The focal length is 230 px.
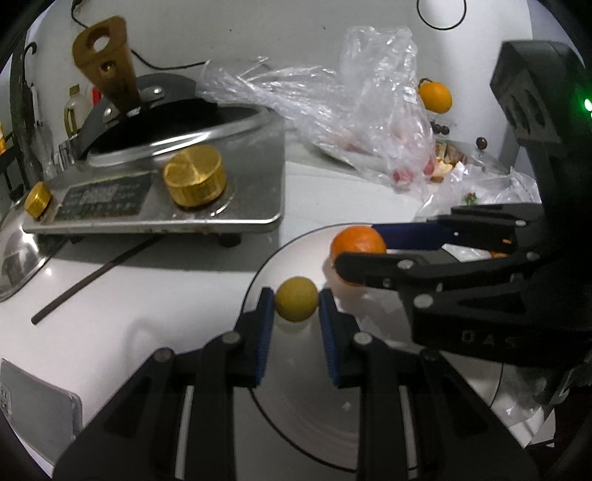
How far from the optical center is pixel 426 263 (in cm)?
8.9

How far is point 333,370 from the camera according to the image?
71mm

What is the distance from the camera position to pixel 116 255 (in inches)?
7.09

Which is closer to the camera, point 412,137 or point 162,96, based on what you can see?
point 162,96

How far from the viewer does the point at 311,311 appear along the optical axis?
0.111 m

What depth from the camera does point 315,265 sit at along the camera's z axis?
160 mm

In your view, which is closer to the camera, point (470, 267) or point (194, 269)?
point (470, 267)

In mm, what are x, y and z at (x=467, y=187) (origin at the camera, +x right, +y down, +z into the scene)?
(227, -68, 225)

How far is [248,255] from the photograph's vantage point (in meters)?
0.196

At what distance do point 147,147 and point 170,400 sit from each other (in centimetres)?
20.9

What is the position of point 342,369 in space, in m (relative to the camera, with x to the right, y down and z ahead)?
(0.016, 0.044, 0.067)

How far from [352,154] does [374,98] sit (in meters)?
0.096

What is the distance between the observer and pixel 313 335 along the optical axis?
0.128 m

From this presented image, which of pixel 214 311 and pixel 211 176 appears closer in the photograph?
pixel 211 176

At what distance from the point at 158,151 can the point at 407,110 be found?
34.4 centimetres

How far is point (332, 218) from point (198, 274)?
0.147 metres

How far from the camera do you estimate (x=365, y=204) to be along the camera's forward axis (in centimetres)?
26.9

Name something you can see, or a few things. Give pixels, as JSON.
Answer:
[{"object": "flat grey phone-like slab", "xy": [33, 403]}]
